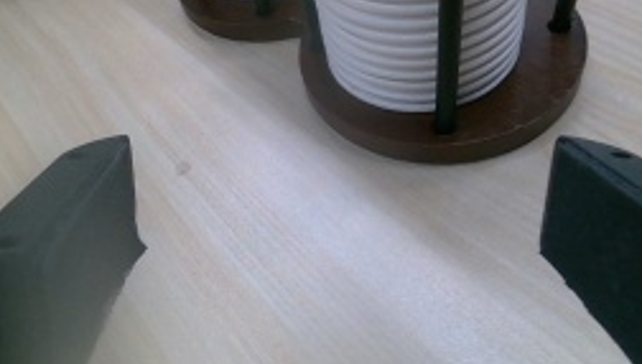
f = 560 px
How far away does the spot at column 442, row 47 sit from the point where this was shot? Around 6.3 inches.
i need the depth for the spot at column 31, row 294 Around 2.5 inches.
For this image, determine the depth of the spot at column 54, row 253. Around 2.6 inches.
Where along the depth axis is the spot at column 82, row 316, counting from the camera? Around 3.0 inches.
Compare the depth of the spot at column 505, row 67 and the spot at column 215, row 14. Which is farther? The spot at column 215, row 14.
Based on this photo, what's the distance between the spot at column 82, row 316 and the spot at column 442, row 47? Around 4.8 inches.
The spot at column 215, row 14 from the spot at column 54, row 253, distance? Around 7.9 inches.
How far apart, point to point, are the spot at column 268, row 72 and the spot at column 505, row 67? Around 3.8 inches.
